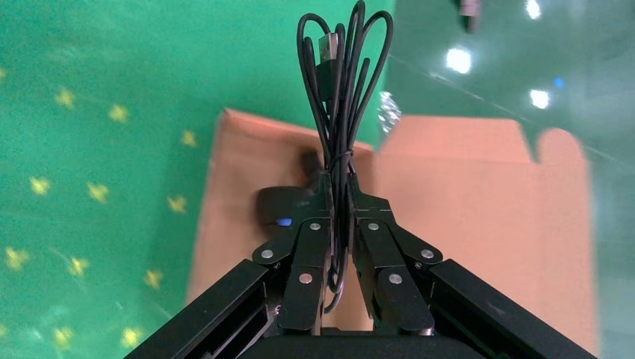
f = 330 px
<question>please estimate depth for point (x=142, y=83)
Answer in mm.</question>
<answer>314 mm</answer>
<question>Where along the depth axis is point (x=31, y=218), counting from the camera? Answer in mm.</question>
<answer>266 mm</answer>
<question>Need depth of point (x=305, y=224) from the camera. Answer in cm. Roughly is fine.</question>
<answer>12 cm</answer>
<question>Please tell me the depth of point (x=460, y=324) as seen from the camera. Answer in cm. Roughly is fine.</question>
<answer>9 cm</answer>
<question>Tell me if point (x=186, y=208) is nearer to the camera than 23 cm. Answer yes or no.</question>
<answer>no</answer>
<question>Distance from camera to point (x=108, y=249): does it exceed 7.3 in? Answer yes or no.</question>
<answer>yes</answer>
